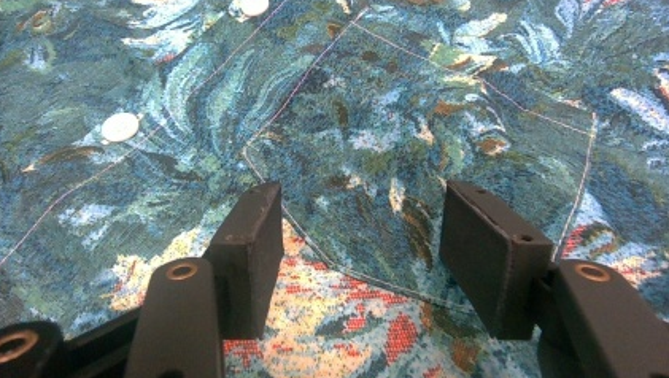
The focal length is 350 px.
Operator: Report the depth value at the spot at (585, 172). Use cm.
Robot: 12.1 centimeters or so.
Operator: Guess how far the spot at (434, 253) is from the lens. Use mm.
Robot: Looks like 108 millimeters.
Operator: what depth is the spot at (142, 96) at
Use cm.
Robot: About 13.8 centimeters.
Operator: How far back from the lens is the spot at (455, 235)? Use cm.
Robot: Roughly 8.6 centimeters from the viewpoint.
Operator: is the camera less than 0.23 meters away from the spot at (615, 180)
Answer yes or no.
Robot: yes
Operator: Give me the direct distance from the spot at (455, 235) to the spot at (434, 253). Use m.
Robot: It comes to 0.024 meters.
